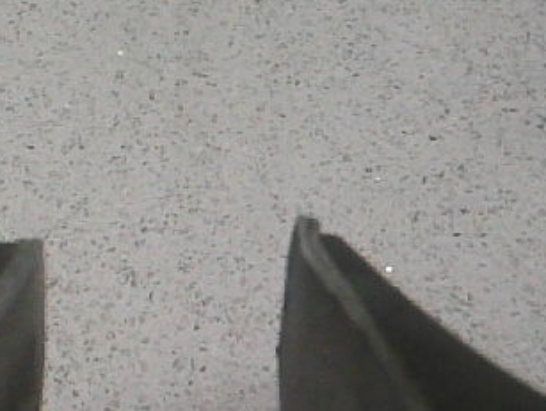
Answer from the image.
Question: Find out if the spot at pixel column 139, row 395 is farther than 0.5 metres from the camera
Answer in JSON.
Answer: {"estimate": false}

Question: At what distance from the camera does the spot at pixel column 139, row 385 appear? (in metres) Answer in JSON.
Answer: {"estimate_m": 0.306}

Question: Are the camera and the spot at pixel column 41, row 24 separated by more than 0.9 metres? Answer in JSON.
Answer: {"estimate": false}

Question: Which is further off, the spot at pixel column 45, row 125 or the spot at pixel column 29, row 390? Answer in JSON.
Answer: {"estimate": "spot at pixel column 45, row 125"}

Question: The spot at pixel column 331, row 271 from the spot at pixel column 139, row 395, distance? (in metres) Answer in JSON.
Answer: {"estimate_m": 0.212}

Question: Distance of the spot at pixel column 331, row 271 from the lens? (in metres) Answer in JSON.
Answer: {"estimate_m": 0.107}

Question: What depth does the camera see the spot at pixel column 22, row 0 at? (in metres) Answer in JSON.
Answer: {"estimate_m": 0.386}

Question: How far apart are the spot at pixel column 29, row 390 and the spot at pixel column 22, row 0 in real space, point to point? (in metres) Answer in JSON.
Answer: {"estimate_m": 0.313}

